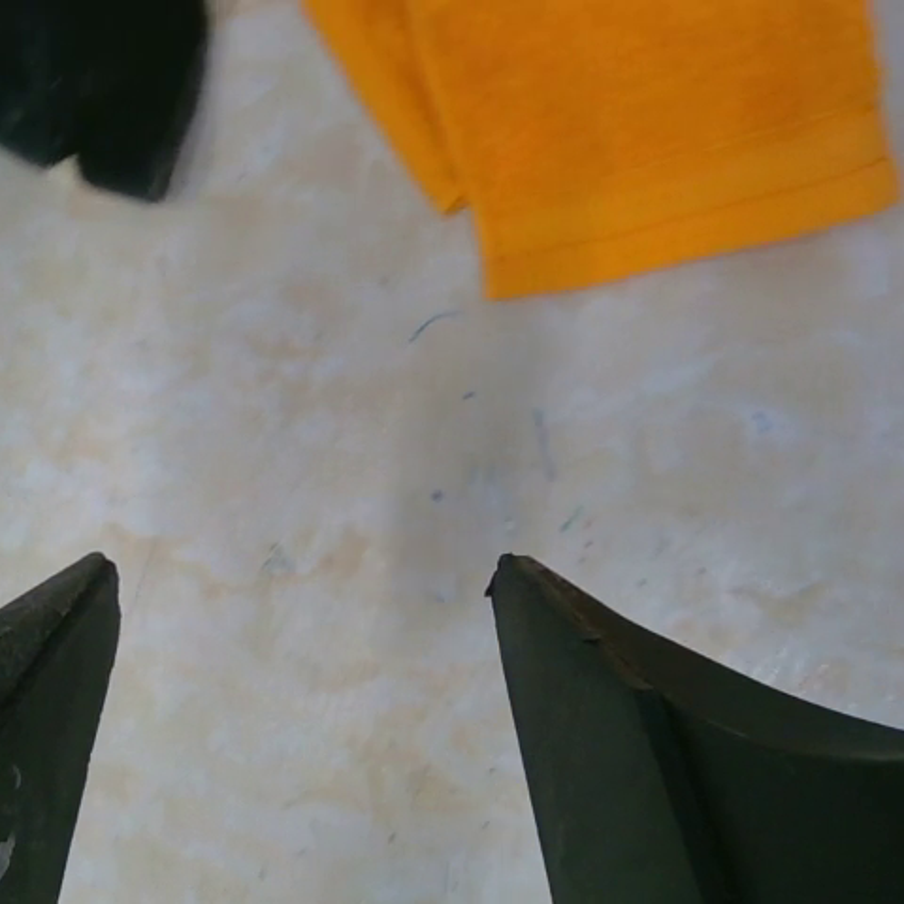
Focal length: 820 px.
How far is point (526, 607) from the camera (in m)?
0.127
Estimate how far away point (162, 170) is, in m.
0.290
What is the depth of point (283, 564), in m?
0.289
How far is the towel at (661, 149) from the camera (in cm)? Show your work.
Physical span ≈ 14.3 cm
Edges: (396, 149), (887, 149)
Span in pixels = 887 - 396 = 491 px
Distance = focal length × physical span / span in pixels = 820 × 14.3 / 491 = 23.9 cm
